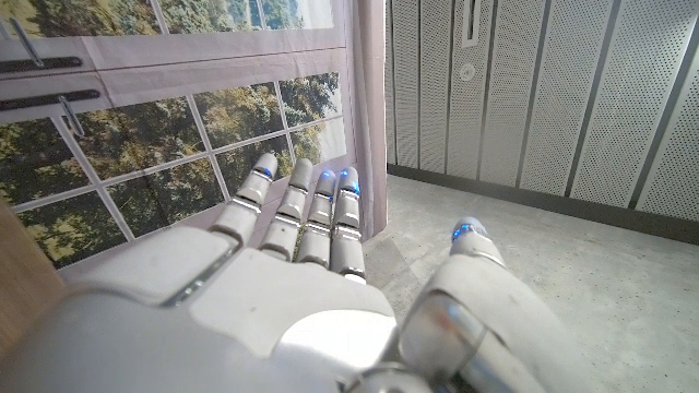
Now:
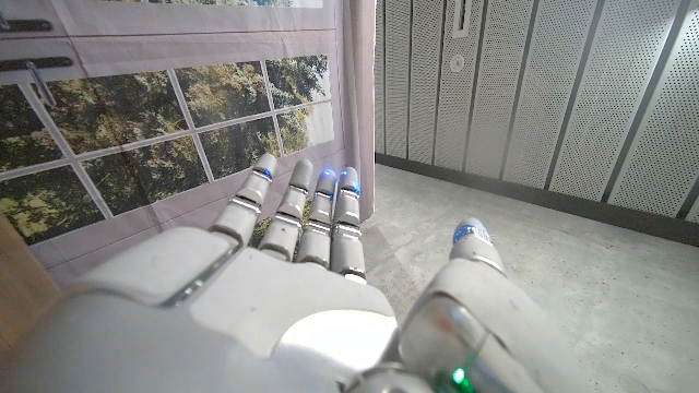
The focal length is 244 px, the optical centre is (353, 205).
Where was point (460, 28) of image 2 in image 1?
[469, 38]
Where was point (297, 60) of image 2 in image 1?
[309, 79]
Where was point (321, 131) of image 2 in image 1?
[333, 146]
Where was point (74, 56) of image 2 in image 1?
[101, 88]
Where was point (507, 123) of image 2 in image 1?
[522, 130]
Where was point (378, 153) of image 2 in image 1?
[390, 164]
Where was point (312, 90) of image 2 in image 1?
[324, 106]
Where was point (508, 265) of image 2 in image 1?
[530, 278]
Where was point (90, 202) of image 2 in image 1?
[113, 225]
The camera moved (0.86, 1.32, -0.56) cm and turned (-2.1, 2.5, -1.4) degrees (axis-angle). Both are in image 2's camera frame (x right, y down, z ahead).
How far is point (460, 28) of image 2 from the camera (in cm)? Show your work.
Same point in image 1: (469, 38)
Lens distortion: small, but non-square pixels can throw off triangulation
Depth by eye: about 114.0 cm
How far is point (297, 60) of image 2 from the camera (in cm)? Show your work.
Same point in image 1: (309, 79)
Lens distortion: small, but non-square pixels can throw off triangulation
Depth by eye: about 64.6 cm
